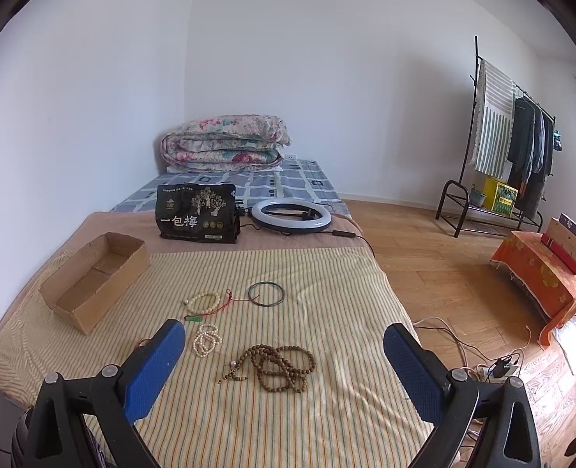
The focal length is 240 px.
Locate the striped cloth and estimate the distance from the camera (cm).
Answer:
[280, 428], 23.0 cm

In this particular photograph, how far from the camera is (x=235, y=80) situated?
4.812 ft

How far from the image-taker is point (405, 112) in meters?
1.595

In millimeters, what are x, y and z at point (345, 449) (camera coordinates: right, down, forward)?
(76, 267, 202)

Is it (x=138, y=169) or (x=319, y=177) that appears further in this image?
(x=319, y=177)

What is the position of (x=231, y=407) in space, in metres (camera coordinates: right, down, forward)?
(-0.074, 0.229, 0.252)

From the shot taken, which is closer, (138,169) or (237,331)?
(237,331)

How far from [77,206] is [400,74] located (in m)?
2.191

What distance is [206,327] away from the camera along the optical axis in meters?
0.372

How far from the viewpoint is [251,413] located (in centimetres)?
24.6

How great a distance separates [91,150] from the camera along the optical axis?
2.169ft

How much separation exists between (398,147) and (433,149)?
1.184 feet

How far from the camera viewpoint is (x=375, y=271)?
54.1 centimetres

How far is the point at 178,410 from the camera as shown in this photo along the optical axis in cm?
23.2

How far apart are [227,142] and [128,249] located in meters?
0.928

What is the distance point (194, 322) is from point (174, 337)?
326mm

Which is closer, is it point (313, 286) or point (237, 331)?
point (237, 331)

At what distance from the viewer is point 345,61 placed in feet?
4.668
